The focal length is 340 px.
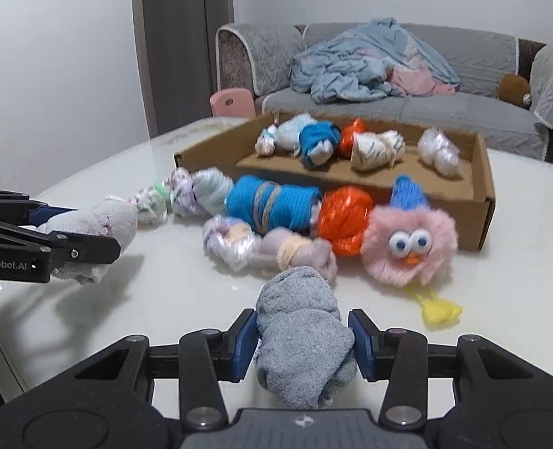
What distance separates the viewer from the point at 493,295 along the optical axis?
20.0 centimetres

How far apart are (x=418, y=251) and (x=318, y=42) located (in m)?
1.758

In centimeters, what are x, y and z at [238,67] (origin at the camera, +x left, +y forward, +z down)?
(17.9, 138.8, -69.9)

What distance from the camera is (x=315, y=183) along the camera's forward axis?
0.287 metres

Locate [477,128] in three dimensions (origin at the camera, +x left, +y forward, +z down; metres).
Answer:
(-0.691, 0.996, -0.343)

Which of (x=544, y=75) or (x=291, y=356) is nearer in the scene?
(x=291, y=356)

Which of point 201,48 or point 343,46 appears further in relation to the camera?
point 201,48

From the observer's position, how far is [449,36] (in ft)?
4.377

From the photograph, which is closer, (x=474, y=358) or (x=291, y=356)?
(x=474, y=358)

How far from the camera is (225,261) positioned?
25.2cm

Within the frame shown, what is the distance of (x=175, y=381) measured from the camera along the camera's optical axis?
161mm

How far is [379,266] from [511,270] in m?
0.115

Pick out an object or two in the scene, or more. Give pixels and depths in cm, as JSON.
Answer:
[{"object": "grey sock", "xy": [301, 343], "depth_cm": 11.4}]

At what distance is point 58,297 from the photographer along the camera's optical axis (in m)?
0.244

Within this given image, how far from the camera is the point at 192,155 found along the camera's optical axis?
382mm

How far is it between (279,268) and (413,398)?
0.570 ft

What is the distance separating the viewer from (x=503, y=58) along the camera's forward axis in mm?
1212

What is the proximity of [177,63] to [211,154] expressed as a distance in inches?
80.28
